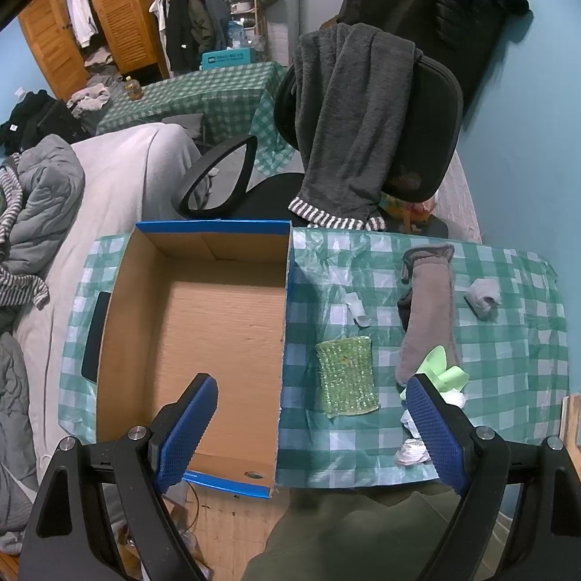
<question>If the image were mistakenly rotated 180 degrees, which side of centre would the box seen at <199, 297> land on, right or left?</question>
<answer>right</answer>
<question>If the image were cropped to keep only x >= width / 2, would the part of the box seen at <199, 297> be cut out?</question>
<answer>yes</answer>
